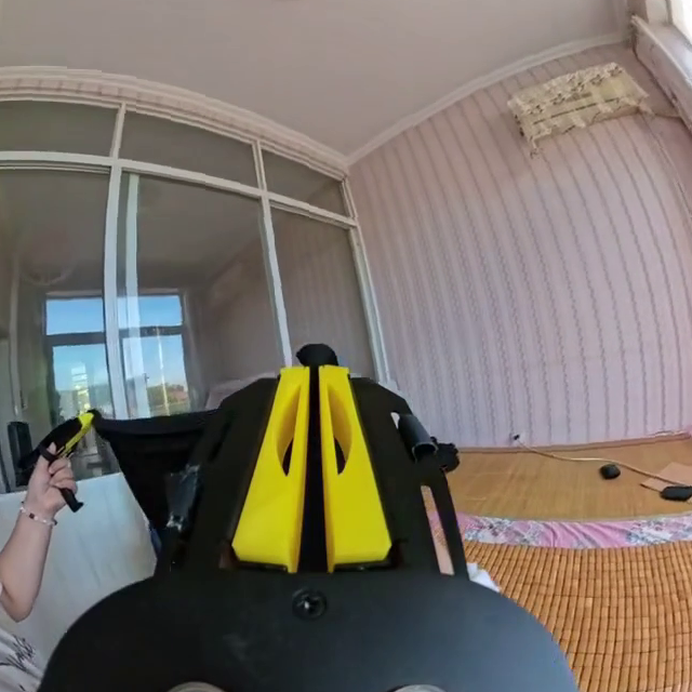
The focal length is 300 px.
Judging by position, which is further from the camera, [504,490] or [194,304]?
[194,304]

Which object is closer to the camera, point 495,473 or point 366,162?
point 495,473

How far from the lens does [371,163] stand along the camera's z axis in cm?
246.4

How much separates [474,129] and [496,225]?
30.84 inches

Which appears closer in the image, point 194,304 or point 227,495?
point 227,495

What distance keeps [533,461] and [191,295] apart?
2092 millimetres

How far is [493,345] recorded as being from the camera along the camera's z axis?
183.1cm

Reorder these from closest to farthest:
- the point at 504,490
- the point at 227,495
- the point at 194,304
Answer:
1. the point at 227,495
2. the point at 504,490
3. the point at 194,304

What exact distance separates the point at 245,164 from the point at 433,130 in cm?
146.8

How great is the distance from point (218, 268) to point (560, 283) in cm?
206.5

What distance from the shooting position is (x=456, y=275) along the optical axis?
199.7 centimetres

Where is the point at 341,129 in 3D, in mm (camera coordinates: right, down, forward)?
(5, -1820, 2188)

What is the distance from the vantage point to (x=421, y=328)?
2202 mm

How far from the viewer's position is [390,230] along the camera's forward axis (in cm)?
235.9

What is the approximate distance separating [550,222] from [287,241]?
179.8 cm

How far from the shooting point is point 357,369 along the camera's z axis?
240.8cm

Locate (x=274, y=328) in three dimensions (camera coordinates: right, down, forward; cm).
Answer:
(-47.2, -12.1, 194.0)

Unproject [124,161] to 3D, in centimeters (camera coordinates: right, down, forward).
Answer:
(-121.0, -108.3, 124.1)

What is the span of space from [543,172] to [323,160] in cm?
176.8

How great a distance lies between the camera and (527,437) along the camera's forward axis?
1.65 meters

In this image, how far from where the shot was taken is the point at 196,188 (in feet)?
5.30

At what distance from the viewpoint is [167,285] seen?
1.46m

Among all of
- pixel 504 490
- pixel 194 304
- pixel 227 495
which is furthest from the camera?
pixel 194 304
